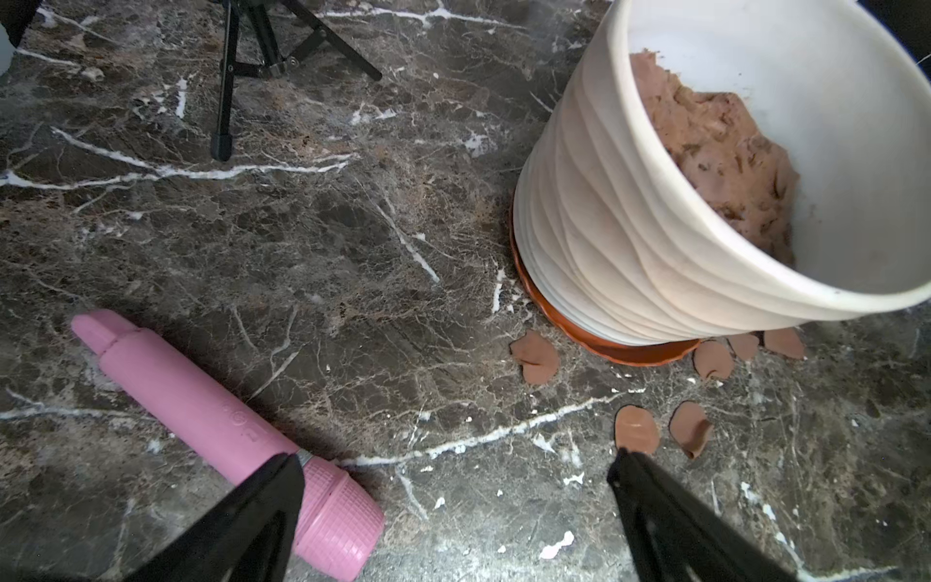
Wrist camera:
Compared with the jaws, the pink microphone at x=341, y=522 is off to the left.
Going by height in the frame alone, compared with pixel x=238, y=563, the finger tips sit higher.
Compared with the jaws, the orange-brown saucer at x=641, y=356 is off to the right.
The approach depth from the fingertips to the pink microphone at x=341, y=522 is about 47 millimeters.
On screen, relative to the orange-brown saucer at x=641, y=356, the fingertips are lower.
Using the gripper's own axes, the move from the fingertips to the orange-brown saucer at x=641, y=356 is 157 millimeters right, 90 millimeters down and 158 millimeters forward.
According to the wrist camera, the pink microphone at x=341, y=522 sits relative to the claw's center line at 113 millimeters down.
